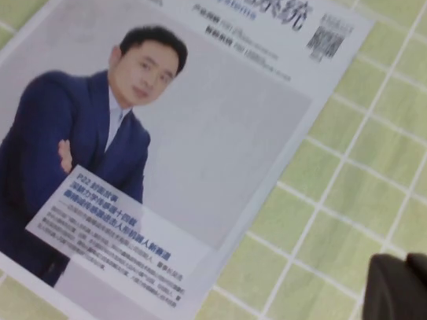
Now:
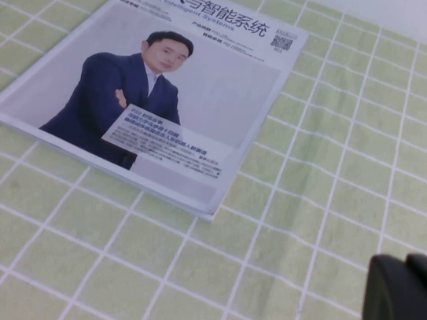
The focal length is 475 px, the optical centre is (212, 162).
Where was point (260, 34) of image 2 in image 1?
[295, 26]
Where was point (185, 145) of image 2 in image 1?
[143, 240]
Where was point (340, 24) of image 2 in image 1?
out of view
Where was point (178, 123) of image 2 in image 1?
[139, 199]
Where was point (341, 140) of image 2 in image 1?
[382, 231]
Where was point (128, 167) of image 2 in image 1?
[53, 282]
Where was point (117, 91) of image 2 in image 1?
[62, 143]
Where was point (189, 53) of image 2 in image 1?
[179, 68]
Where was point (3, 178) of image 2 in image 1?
out of view
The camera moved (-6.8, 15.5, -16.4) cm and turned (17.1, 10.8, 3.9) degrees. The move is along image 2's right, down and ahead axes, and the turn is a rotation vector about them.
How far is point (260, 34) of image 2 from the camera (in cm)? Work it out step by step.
Same point in image 1: (295, 26)
Lens distortion: small
Without the rotation = (295, 26) rotated by (-17.1, -10.8, -3.9) degrees = (198, 170)
Disparity in y = 170 − 34 = 136 px
Pixels from centre = 170 − 162 = 8 px
Depth = (focal length × move down − pixels from centre × move ahead) / disparity = (475 × 15.5 − 8 × (-16.4)) / 136 = (7362.5 − (-131.2)) / 136 = 7493.7 / 136 = 55.1 cm
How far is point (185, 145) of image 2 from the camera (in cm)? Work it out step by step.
Same point in image 1: (143, 240)
Lens distortion: small
Without the rotation = (143, 240) rotated by (-17.1, -10.8, -3.9) degrees = (46, 415)
Disparity in y = 415 − 145 = 270 px
Pixels from centre = 415 − 162 = 253 px
Depth = (focal length × move down − pixels from centre × move ahead) / disparity = (475 × 15.5 − 253 × (-16.4)) / 270 = (7362.5 − (-4149.2)) / 270 = 11511.7 / 270 = 42.6 cm
